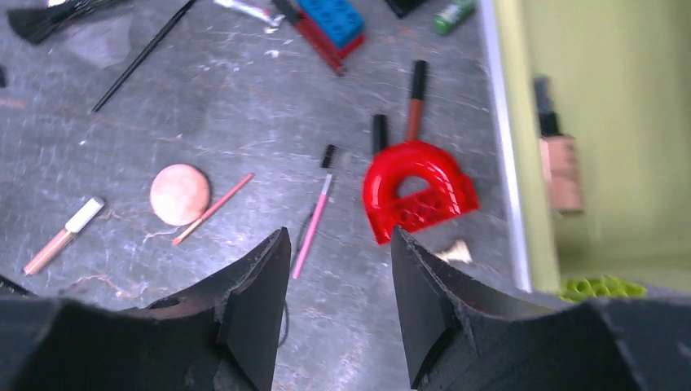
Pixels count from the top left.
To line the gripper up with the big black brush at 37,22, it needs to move 0.314 m to the left.
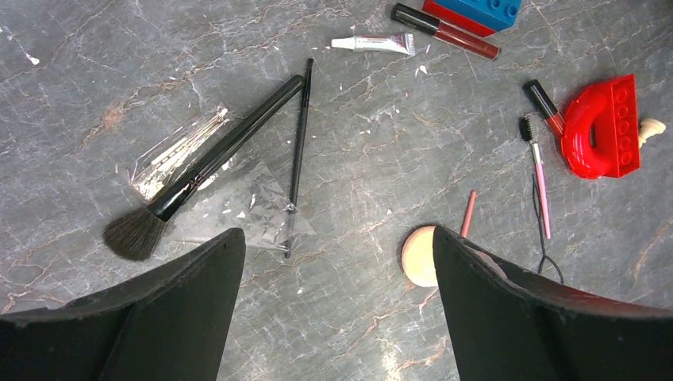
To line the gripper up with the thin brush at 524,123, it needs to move 0.178 m to the right.
